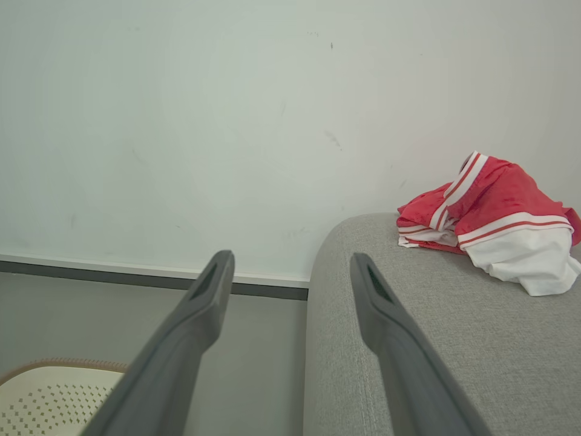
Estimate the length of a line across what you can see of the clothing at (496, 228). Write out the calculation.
Physical size ≈ 11.9 cm
Endpoints: (481, 269), (520, 166)
Size in the image = √((520 − 481)² + (269 − 166)²) = 110 px
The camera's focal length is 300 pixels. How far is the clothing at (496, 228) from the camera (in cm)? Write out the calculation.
Distance = focal length × physical size / size in the image = 300 × 11.9 / 110 = 32.5 cm
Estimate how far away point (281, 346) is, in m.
0.688
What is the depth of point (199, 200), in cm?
70.2
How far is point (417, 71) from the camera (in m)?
0.534
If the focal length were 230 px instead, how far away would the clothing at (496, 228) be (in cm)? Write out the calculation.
Distance = focal length × physical size / size in the image = 230 × 11.9 / 110 = 24.9 cm
